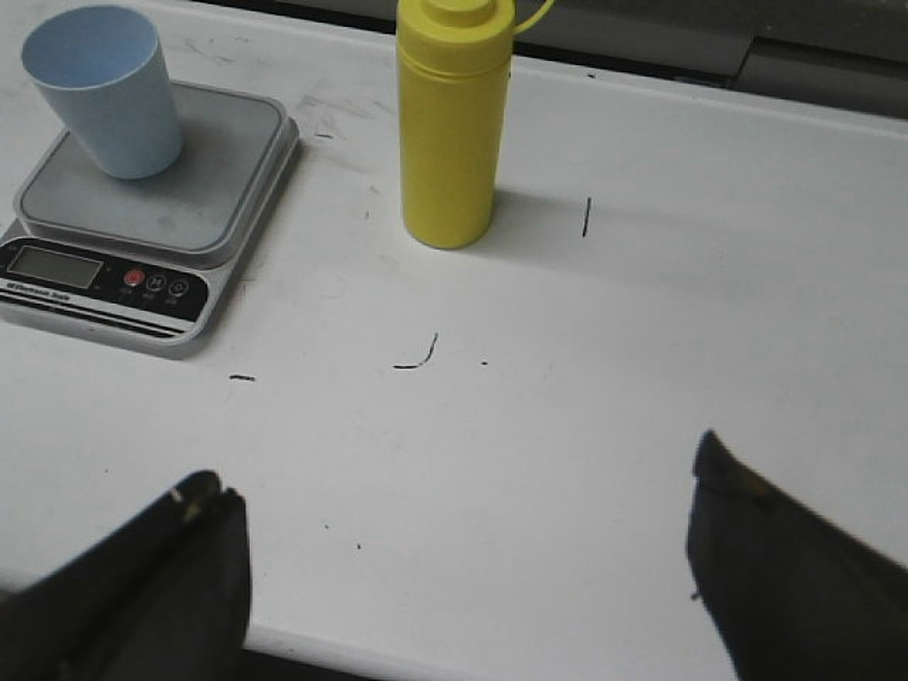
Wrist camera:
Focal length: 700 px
[request] Quick one: the cup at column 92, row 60 relative to the gripper fingertips, in centimetres, axes x right, y down, z forward?
[reply] (-22.2, -19.3, 31.5)
[request] Relative to the gripper's fingertips, what are the x, y and z of the bottle? Camera axes x right, y down, z forward; units centimetres.
[reply] (0.0, -17.2, 23.4)
